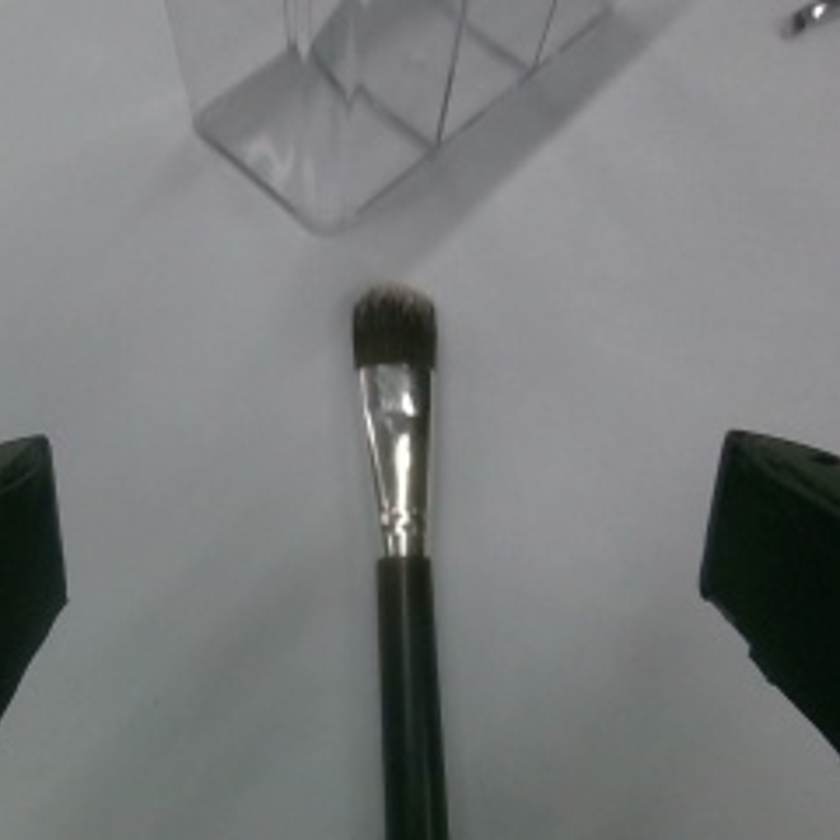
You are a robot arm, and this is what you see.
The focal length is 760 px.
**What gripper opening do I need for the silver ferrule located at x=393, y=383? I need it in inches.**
0.5 inches

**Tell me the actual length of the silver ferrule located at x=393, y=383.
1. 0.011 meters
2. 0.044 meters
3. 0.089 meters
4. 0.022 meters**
2.

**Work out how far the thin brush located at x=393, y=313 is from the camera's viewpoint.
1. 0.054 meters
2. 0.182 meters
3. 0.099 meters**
2.

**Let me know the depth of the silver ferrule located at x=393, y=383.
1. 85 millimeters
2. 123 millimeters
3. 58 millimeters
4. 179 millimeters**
4.

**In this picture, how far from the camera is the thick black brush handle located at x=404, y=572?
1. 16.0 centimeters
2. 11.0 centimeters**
1.

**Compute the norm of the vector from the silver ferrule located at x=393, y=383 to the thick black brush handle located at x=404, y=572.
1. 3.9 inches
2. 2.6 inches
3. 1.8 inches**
3.

